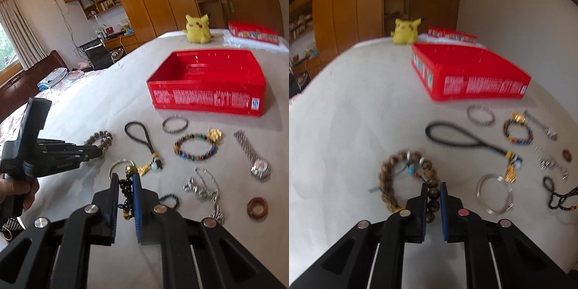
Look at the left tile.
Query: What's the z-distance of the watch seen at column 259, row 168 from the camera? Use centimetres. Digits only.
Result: 18.4
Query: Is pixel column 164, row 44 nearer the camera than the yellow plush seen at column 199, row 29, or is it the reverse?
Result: yellow plush seen at column 199, row 29
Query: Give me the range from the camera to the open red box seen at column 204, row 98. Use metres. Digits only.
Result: 0.285
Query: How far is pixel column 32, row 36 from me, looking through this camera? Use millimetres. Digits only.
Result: 1685
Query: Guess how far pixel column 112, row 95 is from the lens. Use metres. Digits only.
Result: 0.480
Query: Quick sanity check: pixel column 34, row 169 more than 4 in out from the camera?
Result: yes
